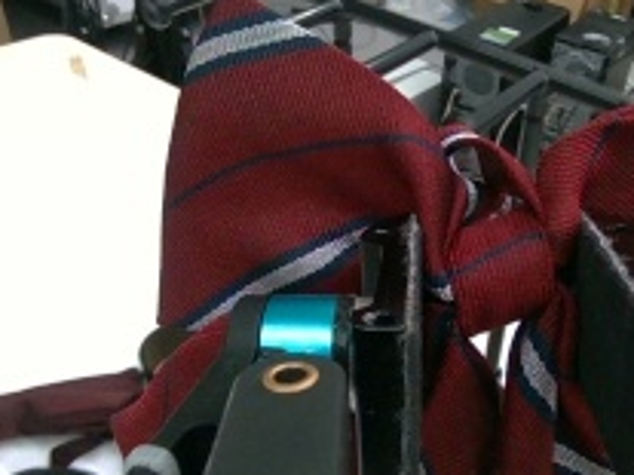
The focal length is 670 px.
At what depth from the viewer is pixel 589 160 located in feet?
0.300

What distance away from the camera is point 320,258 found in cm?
10.2

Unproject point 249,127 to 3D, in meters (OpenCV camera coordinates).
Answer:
(-0.009, -0.016, 0.100)

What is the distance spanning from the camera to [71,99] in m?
0.604

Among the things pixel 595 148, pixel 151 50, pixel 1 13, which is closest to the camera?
pixel 595 148

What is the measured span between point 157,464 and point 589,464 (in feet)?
0.192

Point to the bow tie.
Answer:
(286, 170)

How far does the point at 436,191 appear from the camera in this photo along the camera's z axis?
0.312ft

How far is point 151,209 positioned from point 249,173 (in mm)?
384

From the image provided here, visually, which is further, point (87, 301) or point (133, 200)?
point (133, 200)

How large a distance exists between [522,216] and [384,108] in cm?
2.6

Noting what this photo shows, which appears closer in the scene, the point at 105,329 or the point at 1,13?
the point at 105,329

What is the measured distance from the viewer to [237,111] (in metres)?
0.101

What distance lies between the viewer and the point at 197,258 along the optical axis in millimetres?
107

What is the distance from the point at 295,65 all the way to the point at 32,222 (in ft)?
1.337

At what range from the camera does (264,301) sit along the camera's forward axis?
0.086 meters

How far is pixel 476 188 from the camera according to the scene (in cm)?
10.3

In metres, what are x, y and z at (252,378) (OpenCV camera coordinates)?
(-0.006, 0.014, 0.068)
